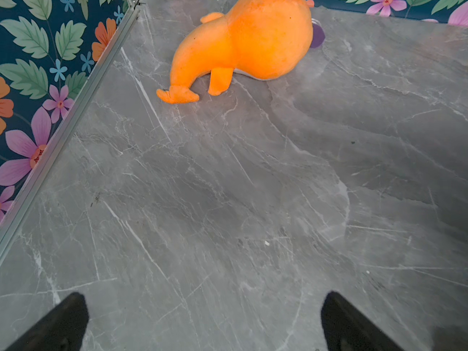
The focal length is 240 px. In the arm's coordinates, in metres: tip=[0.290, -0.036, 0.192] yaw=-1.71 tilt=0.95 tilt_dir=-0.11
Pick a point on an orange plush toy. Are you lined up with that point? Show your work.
Orange plush toy: pixel (254, 41)
Going straight down, the gripper lands at: (215, 302)
Offset right in the image ~ 0.054 m
Offset up in the image ~ 0.274 m
Image right, in the arm's axes = (cos(yaw), sin(yaw)) = (cos(-1.71), sin(-1.71)) = (-0.139, -0.990)
Image up, in the arm's axes = (-sin(yaw), cos(yaw)) = (0.990, -0.139)
Move = offset right * image right + offset up * image up = 0.054 * (-0.139, -0.990) + 0.274 * (0.990, -0.139) = (0.264, -0.092) m
Goal = tip + move = (0.290, -0.036) + (0.264, -0.092) = (0.554, -0.128) m
Distance to move = sqrt(0.264**2 + (-0.092)**2) = 0.280 m
Lined up (within 0.02 m)? 0.280 >= 0.02, so no
